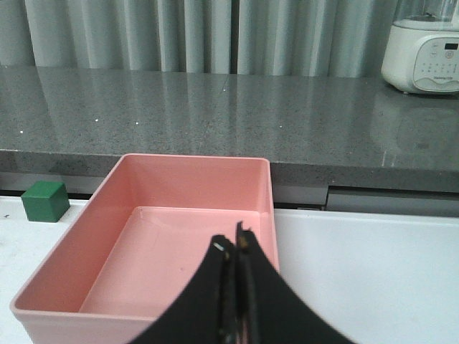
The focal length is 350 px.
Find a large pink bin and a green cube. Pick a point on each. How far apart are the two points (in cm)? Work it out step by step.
Large pink bin: at (133, 250), depth ≈ 51.7 cm
Green cube: at (45, 201), depth ≈ 56.3 cm
Difference in the image plane ≈ 16.4 cm
Depth difference = 56.3 - 51.7 = 4.6 cm
Total distance = √(difference in the image plane² + depth difference²) = √(16.4² + 4.6²) = 17.0 cm
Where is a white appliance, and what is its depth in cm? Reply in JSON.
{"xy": [421, 57], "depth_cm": 87.1}
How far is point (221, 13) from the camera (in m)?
1.080
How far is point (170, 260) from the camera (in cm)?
50.1
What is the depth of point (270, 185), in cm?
49.8
